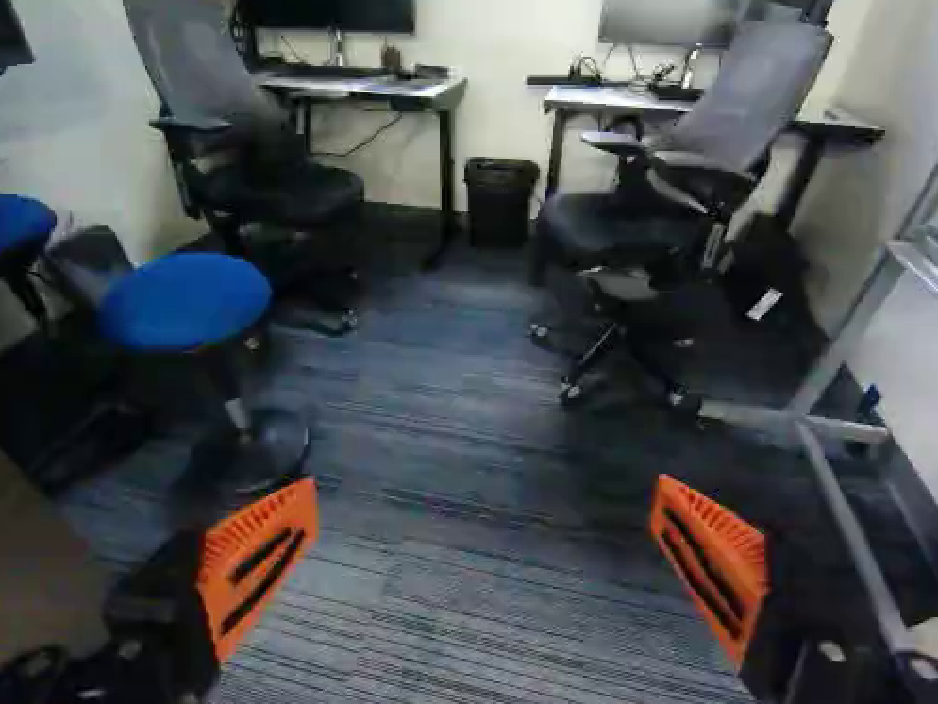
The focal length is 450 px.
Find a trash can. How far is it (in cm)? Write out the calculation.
Position in the image: (497, 184)
Endpoints: (469, 201), (529, 201)
Size in the image = 529 - 469 = 60 px
True size ~ 31.8 cm
Depth = focal length * true size / size in the image = 450 * 31.8 / 60 = 238.5 cm
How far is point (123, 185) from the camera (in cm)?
186.6
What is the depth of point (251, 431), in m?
1.233
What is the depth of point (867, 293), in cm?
108.8
